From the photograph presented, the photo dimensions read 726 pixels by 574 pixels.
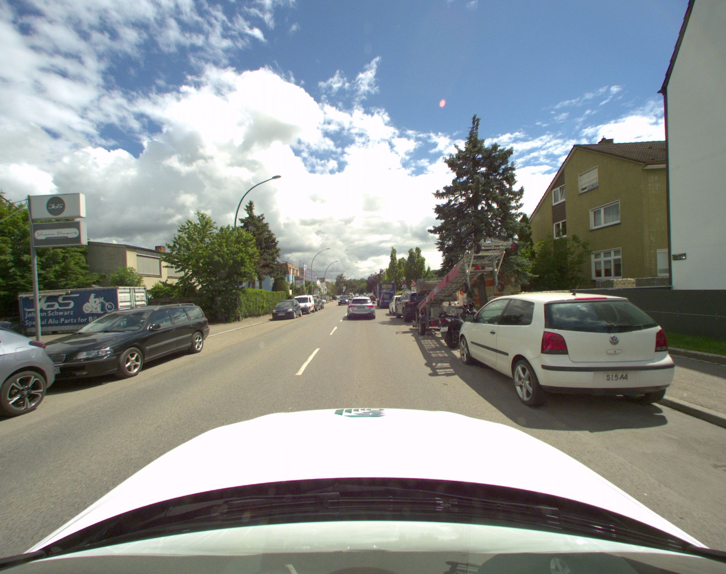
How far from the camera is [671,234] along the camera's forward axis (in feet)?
36.3

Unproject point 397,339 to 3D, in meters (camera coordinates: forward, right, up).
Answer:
(10.48, 1.17, -1.79)

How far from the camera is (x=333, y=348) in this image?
29.1ft

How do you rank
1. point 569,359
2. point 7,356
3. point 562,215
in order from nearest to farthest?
point 569,359
point 7,356
point 562,215

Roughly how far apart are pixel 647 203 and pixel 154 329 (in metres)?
23.2

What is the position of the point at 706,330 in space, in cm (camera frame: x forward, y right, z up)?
(679, 746, -95)

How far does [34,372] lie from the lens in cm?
438

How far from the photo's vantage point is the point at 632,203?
58.0 ft

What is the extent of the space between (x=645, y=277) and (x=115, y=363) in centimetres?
2316

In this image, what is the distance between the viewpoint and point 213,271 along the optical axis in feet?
65.2

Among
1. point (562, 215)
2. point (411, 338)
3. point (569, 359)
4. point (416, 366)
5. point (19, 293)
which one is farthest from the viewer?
point (562, 215)

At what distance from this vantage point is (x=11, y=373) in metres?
4.12

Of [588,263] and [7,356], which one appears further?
[588,263]

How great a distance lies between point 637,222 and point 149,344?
23.2m

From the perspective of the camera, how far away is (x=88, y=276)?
21033 millimetres

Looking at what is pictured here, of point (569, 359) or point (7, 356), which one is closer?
point (569, 359)

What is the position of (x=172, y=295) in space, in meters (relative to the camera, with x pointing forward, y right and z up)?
(20.76, -13.28, -0.62)

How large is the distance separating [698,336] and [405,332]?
7.76 meters

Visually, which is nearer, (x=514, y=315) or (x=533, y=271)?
(x=514, y=315)

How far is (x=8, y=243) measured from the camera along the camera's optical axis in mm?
18926

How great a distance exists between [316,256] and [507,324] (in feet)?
167

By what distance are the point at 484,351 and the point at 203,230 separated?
19665 millimetres

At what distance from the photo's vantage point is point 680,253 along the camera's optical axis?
426 inches
